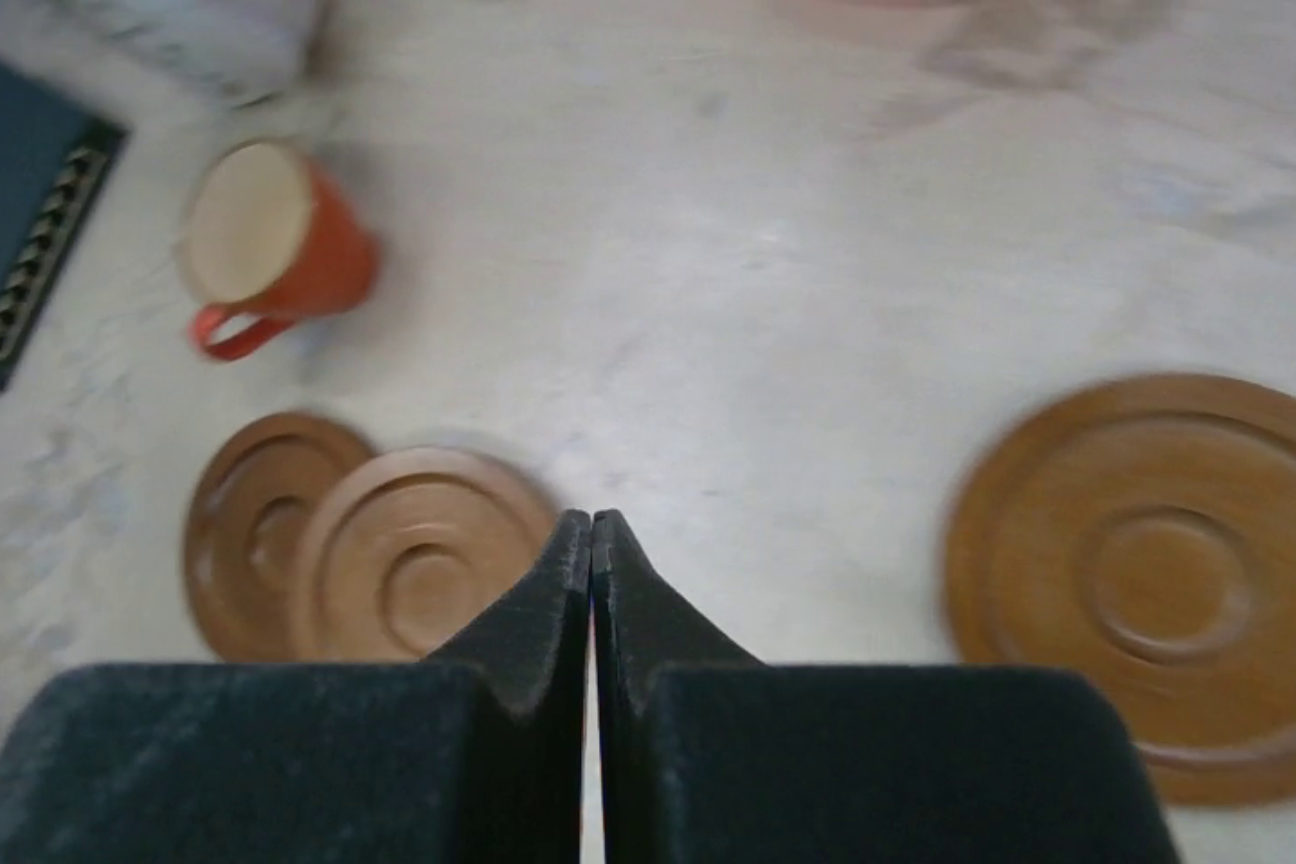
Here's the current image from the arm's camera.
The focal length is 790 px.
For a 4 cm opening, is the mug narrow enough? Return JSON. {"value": false}
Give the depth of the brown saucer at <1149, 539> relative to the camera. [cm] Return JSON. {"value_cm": 20.2}
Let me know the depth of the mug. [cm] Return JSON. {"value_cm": 27.5}
